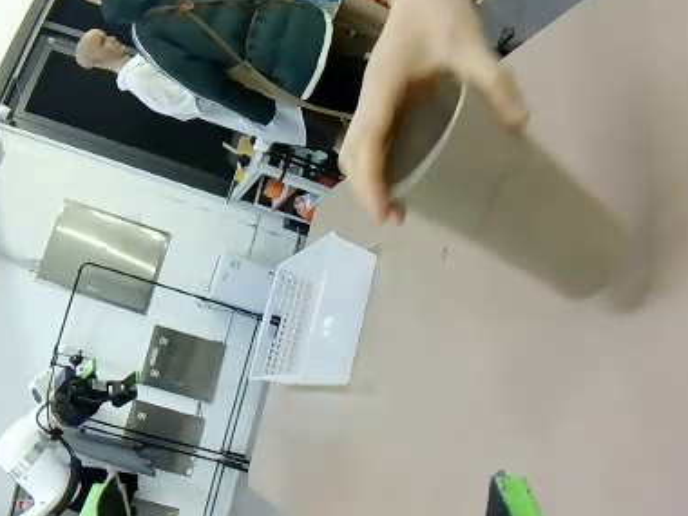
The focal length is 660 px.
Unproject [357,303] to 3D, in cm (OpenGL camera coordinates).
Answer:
(1.9, -6.3, -91.4)

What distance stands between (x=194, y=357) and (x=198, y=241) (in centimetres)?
80.2

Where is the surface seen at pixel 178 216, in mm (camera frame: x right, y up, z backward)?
(-1143, 294, -4461)

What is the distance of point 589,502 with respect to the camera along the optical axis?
0.414 meters

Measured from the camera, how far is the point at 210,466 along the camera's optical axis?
4.226 m

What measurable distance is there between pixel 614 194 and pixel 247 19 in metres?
1.868

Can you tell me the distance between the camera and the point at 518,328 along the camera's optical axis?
1.856 ft

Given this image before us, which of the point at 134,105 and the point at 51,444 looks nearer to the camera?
the point at 51,444

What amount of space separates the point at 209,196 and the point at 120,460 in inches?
75.72

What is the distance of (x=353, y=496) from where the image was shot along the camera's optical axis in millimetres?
754

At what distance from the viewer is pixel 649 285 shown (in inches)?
17.08

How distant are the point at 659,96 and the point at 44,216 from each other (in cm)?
425.7

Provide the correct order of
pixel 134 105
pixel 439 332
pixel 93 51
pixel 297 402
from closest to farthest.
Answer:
pixel 439 332 < pixel 297 402 < pixel 93 51 < pixel 134 105

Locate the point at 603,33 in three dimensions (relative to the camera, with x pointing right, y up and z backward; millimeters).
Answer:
(248, 214, -569)

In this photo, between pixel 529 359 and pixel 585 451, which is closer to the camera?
pixel 585 451

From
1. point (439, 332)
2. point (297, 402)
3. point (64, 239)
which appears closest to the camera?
point (439, 332)

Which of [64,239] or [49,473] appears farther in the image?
[64,239]

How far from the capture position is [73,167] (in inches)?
166.77

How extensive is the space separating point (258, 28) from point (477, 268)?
1692 millimetres

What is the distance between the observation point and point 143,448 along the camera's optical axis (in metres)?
4.047

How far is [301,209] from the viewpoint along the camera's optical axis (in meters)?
3.760

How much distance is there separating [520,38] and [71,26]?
339.1 cm

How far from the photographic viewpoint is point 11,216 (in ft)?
13.098
